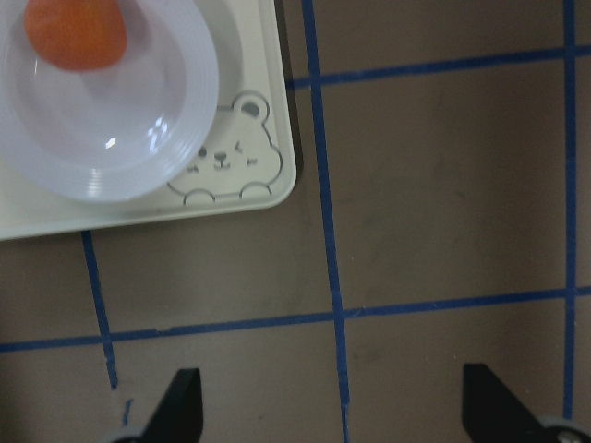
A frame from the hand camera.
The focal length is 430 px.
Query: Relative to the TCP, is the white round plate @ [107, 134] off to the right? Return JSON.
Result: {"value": false}
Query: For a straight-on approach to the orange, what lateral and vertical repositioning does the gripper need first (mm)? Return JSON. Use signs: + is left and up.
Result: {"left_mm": 184, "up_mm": 183}
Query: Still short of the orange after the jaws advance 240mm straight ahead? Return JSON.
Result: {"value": false}
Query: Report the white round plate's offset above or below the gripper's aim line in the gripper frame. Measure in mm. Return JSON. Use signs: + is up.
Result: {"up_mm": 113}
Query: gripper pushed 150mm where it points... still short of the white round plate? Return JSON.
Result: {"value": true}
